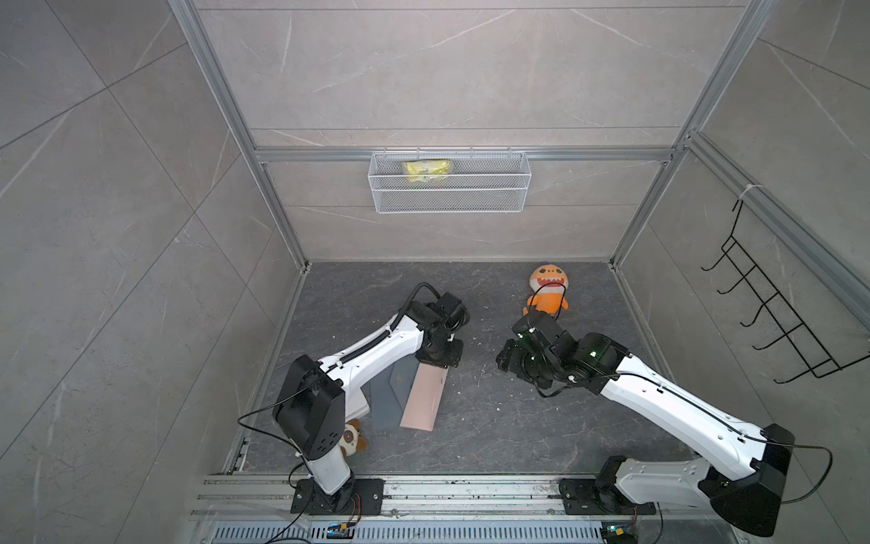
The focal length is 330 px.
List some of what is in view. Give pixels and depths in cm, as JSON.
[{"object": "aluminium rail base", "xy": [228, 509], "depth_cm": 74.7}, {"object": "black wire hook rack", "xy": [820, 364], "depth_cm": 59.0}, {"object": "yellow packet in basket", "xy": [428, 172], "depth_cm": 85.3}]
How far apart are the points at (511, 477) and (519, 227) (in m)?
0.77
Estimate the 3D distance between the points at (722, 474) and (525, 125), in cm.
83.6
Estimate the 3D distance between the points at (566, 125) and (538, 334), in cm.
64.1
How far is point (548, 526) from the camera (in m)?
0.72
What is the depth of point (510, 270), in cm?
121.2
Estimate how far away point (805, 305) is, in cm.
63.8
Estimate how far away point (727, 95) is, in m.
0.80
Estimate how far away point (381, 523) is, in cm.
72.5
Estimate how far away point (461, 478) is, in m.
0.78
